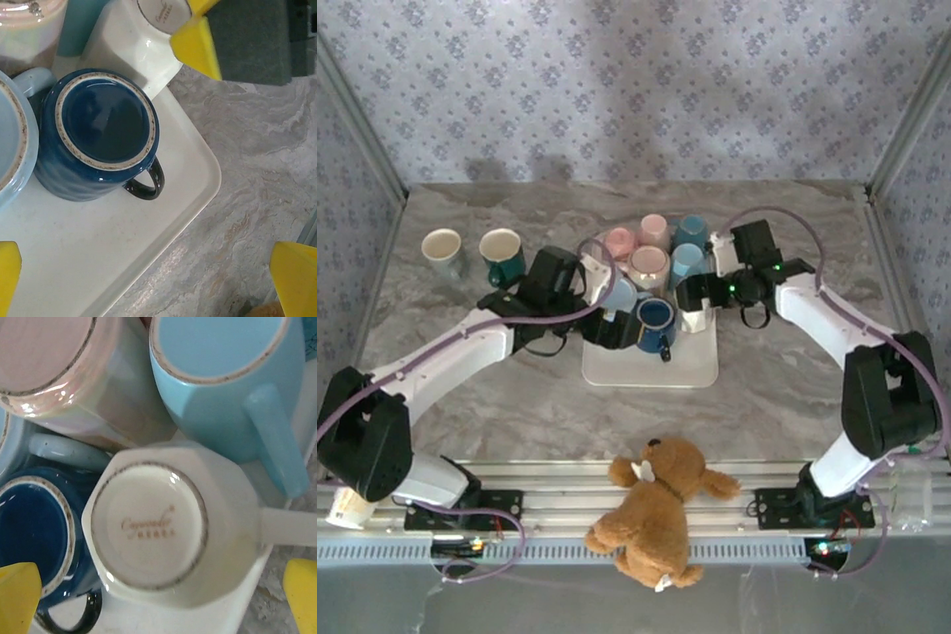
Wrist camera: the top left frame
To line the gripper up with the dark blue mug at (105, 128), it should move 0.026 meters to the left and 0.015 meters up.
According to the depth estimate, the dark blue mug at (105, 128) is 0.172 meters from the camera.
